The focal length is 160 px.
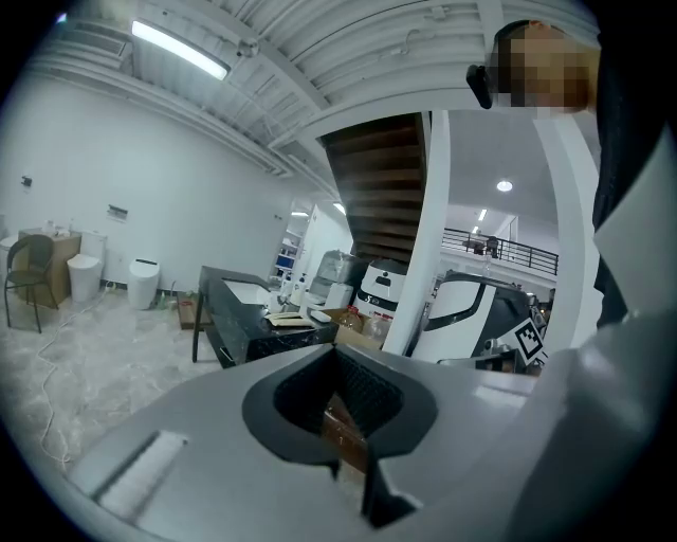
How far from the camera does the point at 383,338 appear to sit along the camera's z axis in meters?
1.196

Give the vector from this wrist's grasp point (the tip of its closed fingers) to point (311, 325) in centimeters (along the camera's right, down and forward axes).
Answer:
(-12.6, 21.1, 60.7)

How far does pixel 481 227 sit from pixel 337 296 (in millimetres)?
4223

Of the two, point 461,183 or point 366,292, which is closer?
point 366,292

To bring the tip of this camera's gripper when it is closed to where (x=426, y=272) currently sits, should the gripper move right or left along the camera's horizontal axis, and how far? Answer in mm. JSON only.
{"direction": "right", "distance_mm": 529}

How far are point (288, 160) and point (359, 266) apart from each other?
2098mm

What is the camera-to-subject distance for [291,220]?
12.492 ft

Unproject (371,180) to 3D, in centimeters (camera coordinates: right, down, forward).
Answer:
(48.6, -123.4, 203.0)

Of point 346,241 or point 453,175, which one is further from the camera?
point 346,241

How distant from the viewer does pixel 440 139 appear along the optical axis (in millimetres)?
897

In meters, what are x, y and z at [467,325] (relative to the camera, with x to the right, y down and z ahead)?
(0.863, 0.375, 0.855)

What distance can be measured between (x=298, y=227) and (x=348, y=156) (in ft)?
7.794

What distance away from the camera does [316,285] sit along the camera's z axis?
2261 millimetres

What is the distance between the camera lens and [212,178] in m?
1.943

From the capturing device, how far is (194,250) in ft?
6.662

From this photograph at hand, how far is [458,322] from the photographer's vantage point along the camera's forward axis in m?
0.901

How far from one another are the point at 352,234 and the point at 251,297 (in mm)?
2329

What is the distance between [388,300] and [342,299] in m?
0.485

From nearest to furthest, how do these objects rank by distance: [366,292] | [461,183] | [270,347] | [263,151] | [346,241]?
[270,347], [366,292], [263,151], [461,183], [346,241]

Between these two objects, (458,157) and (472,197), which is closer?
(458,157)

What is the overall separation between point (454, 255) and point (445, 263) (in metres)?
0.279

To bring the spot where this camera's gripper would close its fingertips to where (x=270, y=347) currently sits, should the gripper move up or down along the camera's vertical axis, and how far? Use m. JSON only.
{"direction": "down", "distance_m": 0.226}

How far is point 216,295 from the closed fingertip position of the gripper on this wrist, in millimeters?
852

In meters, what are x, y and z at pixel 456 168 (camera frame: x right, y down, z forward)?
(2.038, -1.710, 2.081)

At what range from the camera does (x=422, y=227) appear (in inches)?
35.63

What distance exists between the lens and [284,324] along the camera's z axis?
0.597 metres

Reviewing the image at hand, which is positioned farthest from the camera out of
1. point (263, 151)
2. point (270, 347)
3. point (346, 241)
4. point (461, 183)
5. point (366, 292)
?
point (346, 241)
